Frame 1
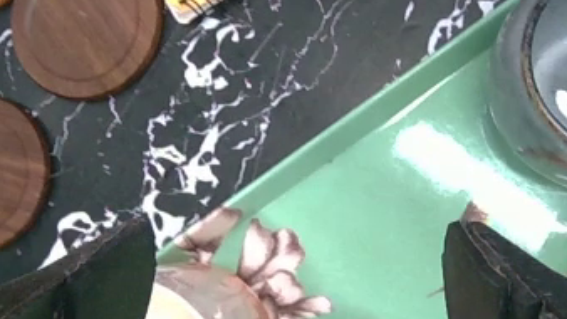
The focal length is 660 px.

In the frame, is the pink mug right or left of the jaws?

left

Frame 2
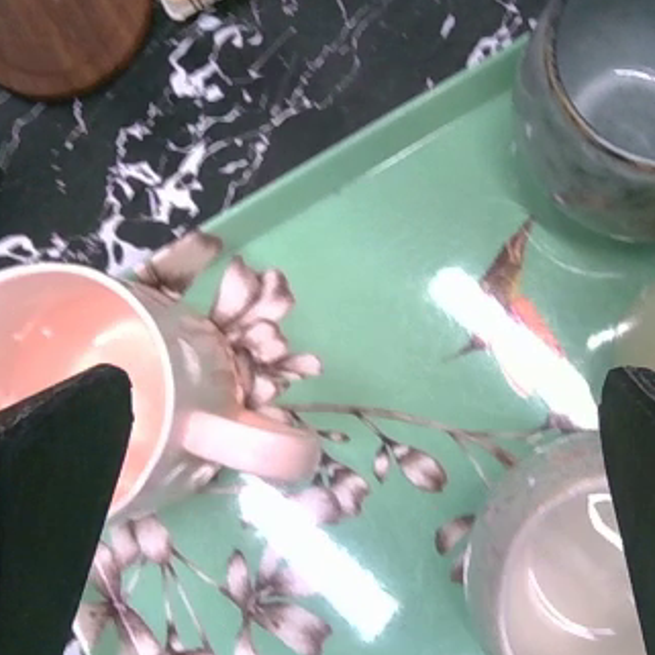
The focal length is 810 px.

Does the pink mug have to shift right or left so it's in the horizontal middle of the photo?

right

